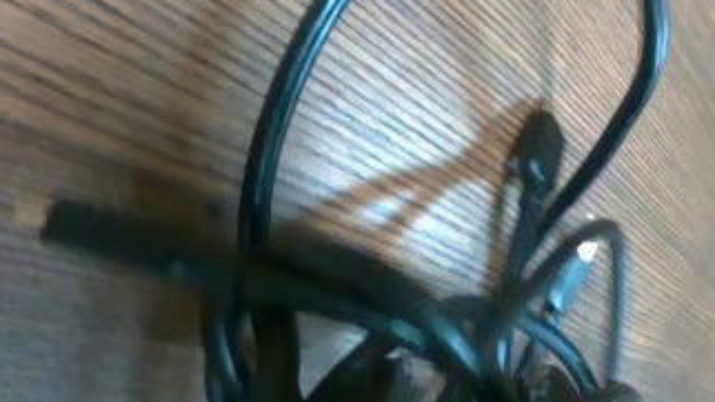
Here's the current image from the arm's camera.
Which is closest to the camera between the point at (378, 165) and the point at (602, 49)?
The point at (378, 165)
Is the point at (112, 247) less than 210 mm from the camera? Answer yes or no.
Yes
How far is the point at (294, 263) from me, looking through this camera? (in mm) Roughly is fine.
About 159 mm
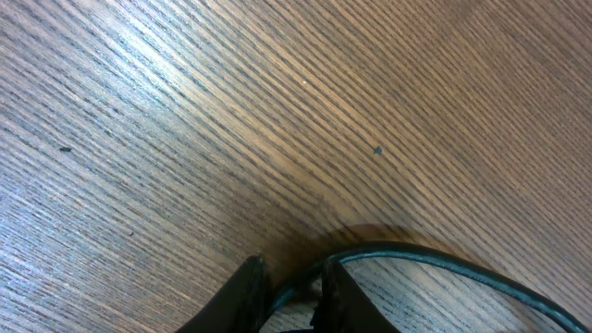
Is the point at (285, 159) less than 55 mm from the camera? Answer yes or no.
No
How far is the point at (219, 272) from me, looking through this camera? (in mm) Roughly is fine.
About 96 mm
